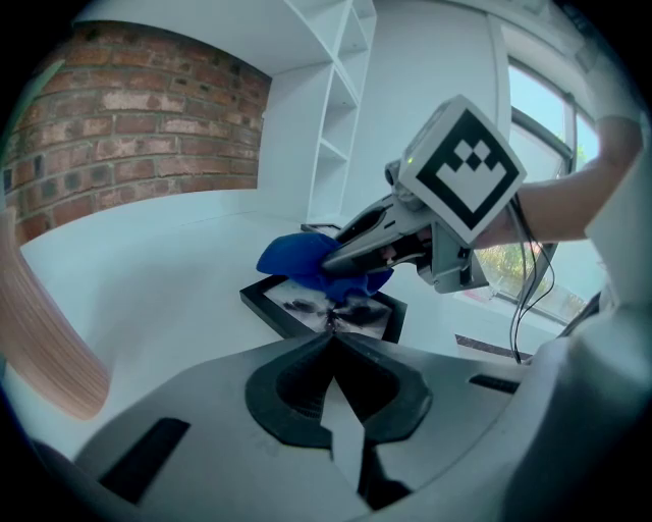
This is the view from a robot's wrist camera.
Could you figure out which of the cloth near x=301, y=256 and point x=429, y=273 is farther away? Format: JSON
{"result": "cloth near x=301, y=256"}
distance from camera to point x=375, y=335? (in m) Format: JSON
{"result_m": 0.128}
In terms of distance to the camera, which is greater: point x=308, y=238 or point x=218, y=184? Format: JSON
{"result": "point x=218, y=184"}
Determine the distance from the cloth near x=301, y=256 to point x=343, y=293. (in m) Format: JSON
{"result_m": 0.062}
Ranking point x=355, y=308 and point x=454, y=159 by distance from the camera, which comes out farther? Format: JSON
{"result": "point x=355, y=308"}
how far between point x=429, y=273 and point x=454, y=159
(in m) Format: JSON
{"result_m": 0.109}
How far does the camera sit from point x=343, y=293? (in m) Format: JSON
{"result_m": 0.166}
